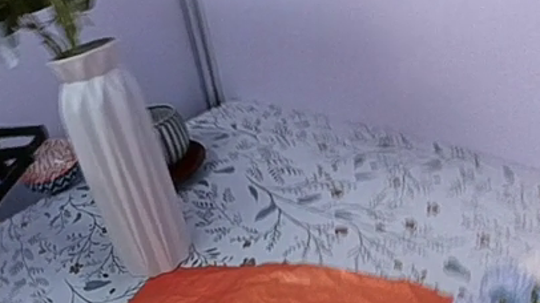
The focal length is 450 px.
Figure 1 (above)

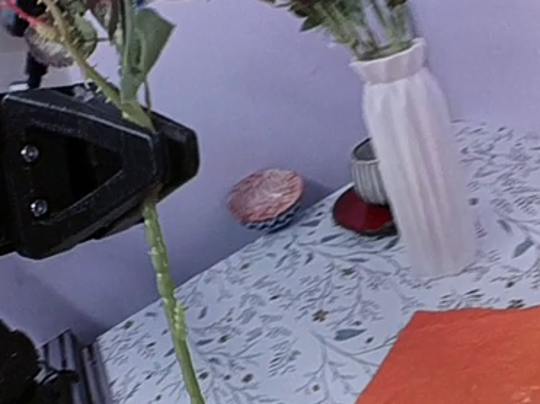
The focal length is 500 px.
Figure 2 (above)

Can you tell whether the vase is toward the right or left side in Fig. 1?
Left

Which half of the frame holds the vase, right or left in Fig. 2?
Right

